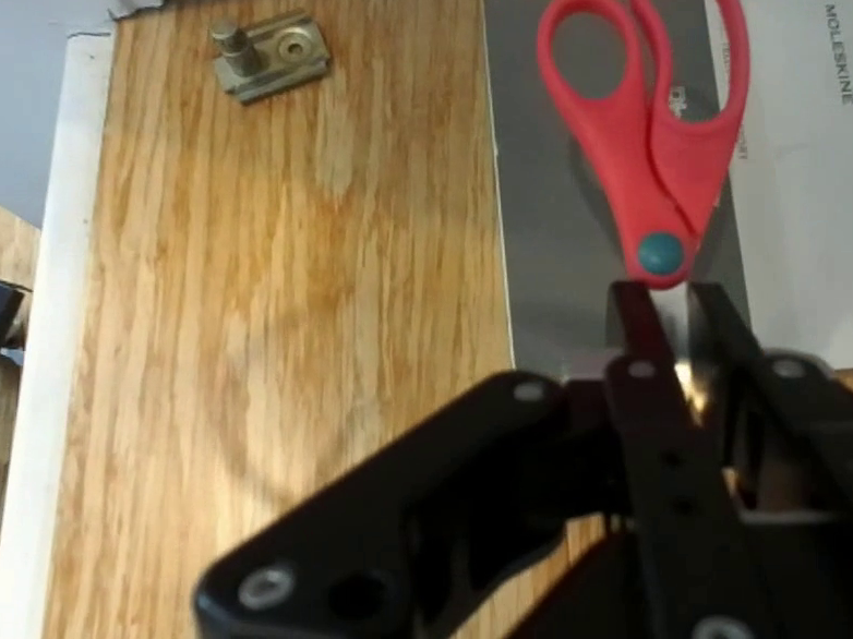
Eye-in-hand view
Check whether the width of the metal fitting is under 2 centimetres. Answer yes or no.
no
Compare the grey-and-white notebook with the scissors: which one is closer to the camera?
the scissors
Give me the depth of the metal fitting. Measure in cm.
25.4 centimetres
